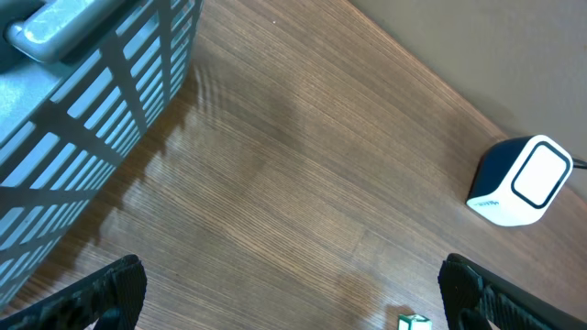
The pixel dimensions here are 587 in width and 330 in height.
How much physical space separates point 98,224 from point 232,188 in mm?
143

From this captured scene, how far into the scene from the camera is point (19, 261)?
7.92 inches

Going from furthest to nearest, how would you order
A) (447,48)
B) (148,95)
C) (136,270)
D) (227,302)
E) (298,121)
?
(447,48) > (298,121) > (227,302) > (148,95) > (136,270)

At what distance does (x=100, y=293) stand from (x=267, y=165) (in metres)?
0.301

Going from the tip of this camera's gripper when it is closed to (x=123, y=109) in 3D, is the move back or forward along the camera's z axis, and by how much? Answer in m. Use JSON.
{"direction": "forward", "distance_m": 0.087}

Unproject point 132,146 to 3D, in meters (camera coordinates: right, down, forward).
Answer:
(-0.163, -0.020, 0.299)

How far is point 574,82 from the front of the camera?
0.390 m

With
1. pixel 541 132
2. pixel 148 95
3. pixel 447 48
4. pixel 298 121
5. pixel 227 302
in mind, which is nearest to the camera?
pixel 148 95

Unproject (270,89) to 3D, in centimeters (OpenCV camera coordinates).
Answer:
(-3.1, -10.0, 38.9)

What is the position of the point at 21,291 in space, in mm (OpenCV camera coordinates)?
(-257, 119, 279)

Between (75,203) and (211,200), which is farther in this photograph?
(211,200)

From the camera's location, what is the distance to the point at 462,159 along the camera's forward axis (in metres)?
0.476

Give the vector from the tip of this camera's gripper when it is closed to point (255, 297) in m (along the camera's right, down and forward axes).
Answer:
(-0.044, 0.120, 0.250)

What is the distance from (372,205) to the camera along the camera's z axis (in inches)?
16.22

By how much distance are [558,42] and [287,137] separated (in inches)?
13.79

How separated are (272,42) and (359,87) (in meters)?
0.139

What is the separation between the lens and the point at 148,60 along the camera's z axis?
167mm

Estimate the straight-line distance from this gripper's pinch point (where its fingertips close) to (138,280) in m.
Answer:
0.048

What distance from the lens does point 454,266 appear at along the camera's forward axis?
0.287 ft

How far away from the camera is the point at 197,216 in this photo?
338 millimetres

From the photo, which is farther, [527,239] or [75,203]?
[527,239]

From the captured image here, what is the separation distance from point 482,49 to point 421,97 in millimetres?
100

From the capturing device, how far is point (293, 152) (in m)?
0.386

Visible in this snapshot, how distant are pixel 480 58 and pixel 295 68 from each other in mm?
270

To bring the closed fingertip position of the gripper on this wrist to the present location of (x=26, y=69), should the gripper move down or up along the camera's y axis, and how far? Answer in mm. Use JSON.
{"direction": "up", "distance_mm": 58}

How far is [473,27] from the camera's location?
39.4 centimetres

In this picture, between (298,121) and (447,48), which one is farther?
(447,48)
